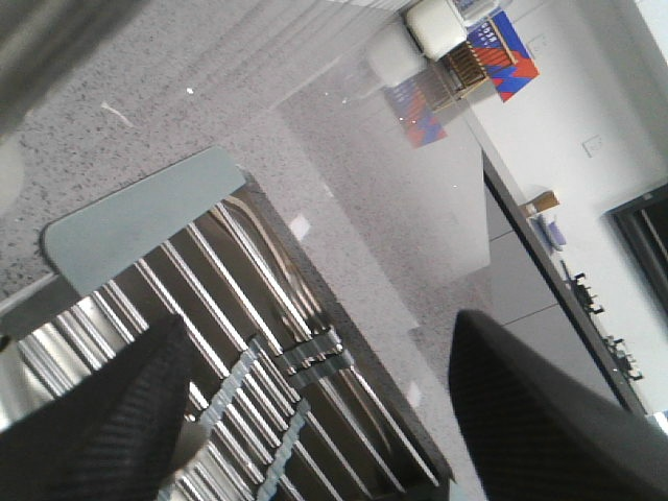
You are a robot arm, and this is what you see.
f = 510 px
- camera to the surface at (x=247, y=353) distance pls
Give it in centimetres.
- Around 40.2 centimetres.
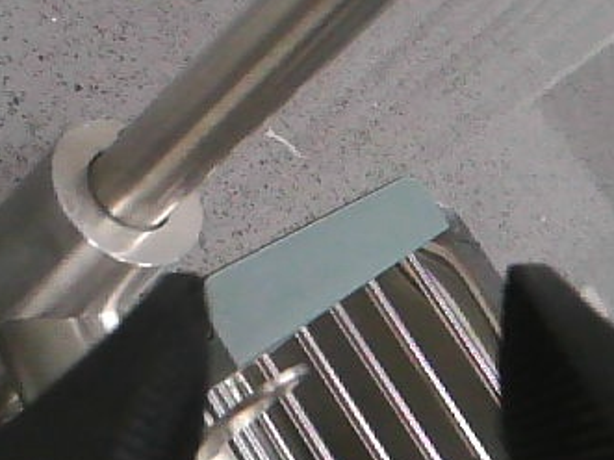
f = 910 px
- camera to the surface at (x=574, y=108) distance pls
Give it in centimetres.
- Around 72.9 centimetres.
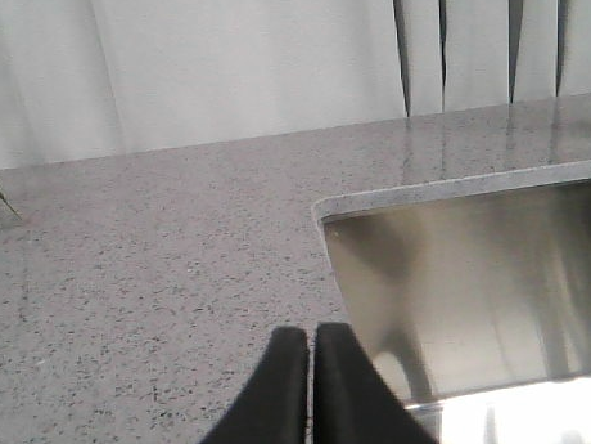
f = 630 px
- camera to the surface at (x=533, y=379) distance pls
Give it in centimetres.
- Around 57.9 centimetres.
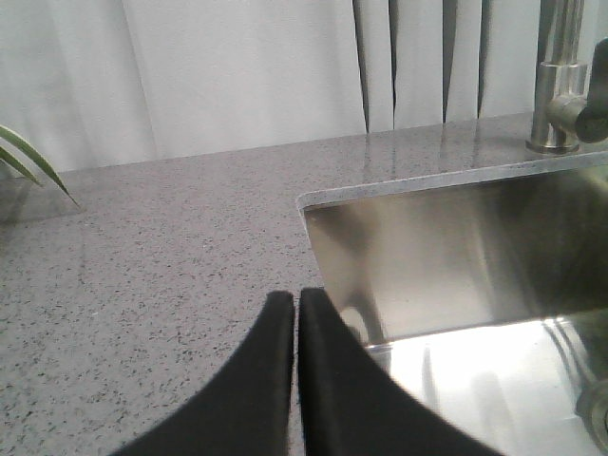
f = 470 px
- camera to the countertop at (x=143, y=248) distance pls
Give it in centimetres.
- Around 38.8 centimetres.
